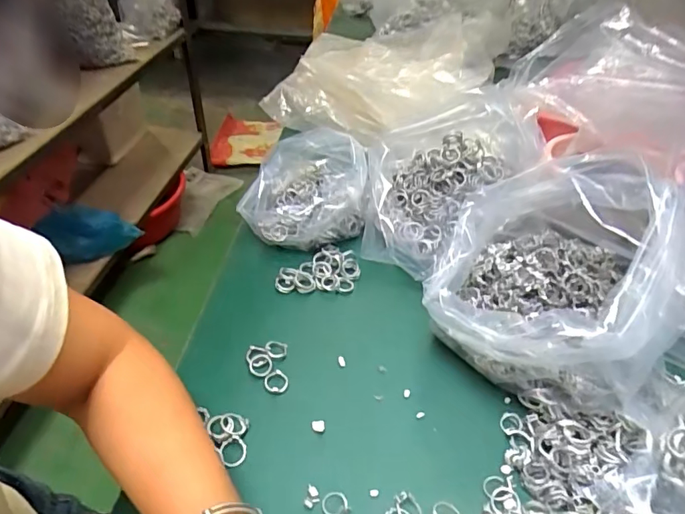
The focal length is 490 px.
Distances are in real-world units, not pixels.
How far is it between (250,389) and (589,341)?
0.27m

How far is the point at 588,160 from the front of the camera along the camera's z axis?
423 mm

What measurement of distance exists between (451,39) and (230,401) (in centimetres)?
78.0

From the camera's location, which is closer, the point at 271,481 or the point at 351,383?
the point at 271,481

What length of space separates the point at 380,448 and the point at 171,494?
179mm

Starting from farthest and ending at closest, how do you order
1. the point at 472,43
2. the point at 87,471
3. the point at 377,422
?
the point at 472,43
the point at 87,471
the point at 377,422

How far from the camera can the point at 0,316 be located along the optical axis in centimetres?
24.3

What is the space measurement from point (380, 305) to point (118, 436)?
0.954ft

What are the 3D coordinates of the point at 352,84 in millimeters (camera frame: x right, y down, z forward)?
(13, -250, 714)

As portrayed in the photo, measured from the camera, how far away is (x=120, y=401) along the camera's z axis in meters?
0.30

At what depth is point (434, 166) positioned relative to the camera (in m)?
0.57

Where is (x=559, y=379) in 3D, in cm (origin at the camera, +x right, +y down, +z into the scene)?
(17.7, 10.1, 41.5)

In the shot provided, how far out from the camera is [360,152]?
57.9 cm

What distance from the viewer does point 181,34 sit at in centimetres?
156.9

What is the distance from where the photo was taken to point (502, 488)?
37.8cm

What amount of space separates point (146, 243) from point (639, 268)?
1.40 meters

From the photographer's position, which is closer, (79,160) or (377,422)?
(377,422)

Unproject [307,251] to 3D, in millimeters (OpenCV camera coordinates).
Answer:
(-41, -7, 564)

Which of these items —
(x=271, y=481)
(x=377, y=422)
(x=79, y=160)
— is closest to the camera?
(x=271, y=481)

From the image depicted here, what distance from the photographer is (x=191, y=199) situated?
1.67m

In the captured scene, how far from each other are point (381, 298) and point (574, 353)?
211mm

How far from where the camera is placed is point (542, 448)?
0.39 meters

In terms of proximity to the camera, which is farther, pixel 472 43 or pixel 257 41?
pixel 257 41
